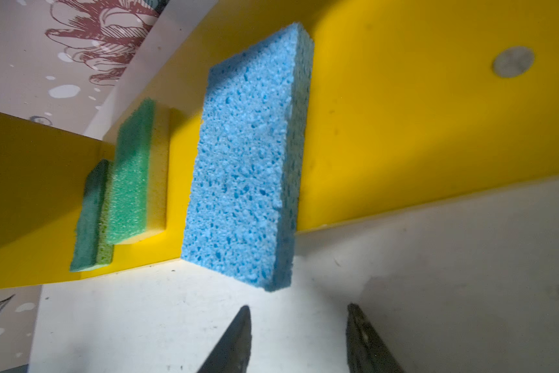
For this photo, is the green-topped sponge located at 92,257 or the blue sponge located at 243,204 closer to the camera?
It's the blue sponge.
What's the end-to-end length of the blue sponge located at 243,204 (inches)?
It's 4.6 inches long.
